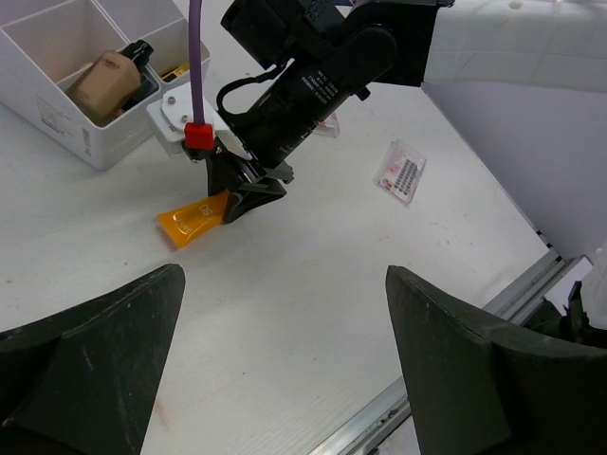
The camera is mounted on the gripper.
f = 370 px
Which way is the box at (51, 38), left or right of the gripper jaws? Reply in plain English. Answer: I'd say left.
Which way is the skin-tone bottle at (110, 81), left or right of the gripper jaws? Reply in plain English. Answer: I'd say left.
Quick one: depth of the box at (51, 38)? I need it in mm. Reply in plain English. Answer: Looks like 356 millimeters.
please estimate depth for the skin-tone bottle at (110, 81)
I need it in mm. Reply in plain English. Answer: 348 millimeters.
